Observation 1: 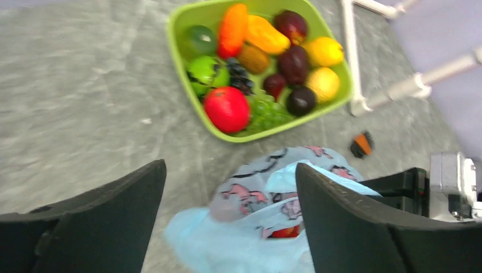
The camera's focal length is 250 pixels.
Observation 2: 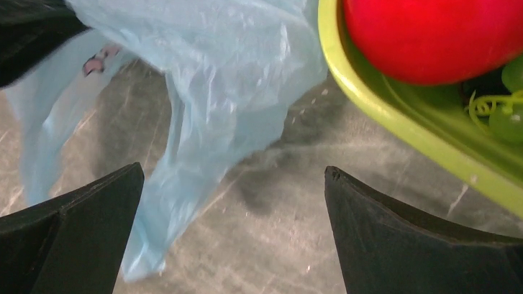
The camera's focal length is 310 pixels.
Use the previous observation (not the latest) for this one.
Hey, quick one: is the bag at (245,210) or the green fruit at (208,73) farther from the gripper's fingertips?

The green fruit

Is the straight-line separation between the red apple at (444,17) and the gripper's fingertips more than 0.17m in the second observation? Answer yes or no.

No

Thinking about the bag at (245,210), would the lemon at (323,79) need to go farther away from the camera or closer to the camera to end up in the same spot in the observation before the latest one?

Closer

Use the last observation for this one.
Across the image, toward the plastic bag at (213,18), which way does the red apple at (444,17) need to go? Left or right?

Left

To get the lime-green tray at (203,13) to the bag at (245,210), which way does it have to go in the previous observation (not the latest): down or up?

Down

